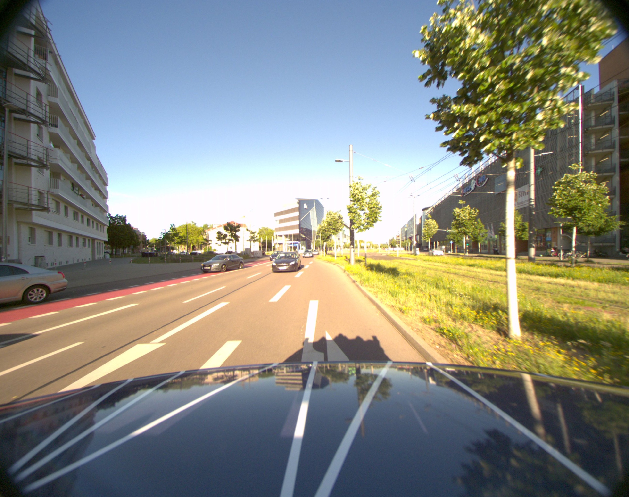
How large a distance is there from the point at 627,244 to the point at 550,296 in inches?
1567

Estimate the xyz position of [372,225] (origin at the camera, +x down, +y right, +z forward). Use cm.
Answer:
(-160, 360, 1392)

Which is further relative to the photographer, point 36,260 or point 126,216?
point 126,216

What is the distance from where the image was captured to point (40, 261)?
60.8 feet

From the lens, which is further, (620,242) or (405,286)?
(620,242)

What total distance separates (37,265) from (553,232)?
63443 millimetres

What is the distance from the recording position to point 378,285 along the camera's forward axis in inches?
356

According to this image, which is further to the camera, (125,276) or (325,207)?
(325,207)

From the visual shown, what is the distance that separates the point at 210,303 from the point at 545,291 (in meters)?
12.5

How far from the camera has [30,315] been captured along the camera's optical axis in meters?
6.59

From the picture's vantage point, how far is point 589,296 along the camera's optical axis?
24.6ft

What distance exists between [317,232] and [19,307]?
3078 cm

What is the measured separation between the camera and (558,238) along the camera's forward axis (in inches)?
1363

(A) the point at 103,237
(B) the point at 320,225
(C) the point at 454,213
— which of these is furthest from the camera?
(A) the point at 103,237

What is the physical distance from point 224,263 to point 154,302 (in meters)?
10.1

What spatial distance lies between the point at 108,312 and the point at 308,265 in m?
16.1

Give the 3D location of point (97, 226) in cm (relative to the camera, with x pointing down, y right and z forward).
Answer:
(-432, -3869, 3915)

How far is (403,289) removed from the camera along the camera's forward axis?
801 centimetres

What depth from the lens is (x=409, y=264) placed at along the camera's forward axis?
2220cm

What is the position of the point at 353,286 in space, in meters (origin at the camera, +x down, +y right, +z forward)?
(1.52, 1.62, 9.53)

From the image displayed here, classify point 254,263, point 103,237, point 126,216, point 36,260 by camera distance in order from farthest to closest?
1. point 126,216
2. point 103,237
3. point 254,263
4. point 36,260

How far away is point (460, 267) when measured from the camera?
18186 millimetres

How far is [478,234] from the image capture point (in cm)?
4292
